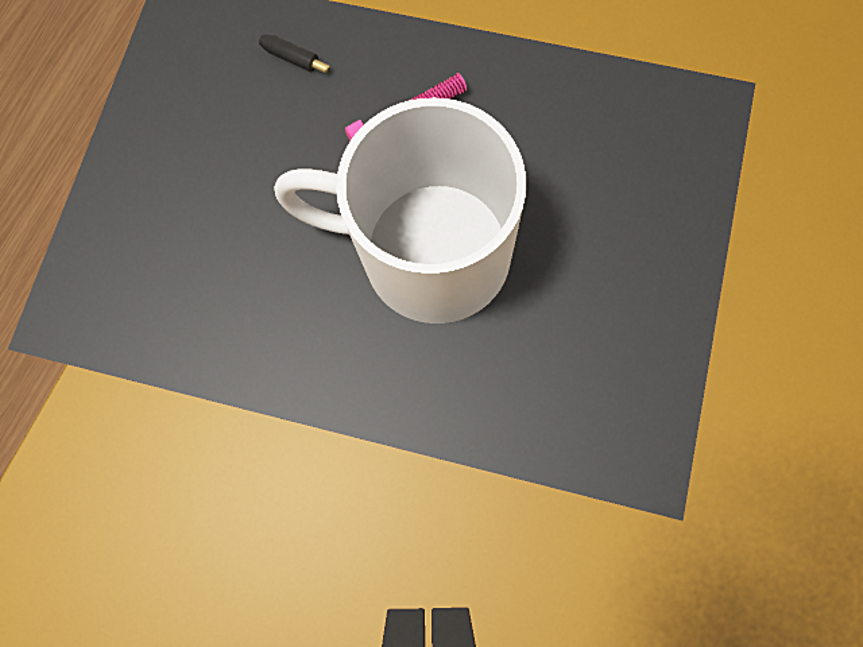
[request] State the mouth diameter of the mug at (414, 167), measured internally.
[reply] approximately 3.1 inches
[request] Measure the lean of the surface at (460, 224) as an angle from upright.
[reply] approximately 90°
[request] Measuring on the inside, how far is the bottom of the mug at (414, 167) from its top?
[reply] approximately 3.5 inches
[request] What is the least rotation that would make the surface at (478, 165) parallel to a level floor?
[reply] approximately 90°
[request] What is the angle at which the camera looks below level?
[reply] approximately 76°
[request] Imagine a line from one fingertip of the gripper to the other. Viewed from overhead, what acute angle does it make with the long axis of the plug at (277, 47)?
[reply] approximately 29°
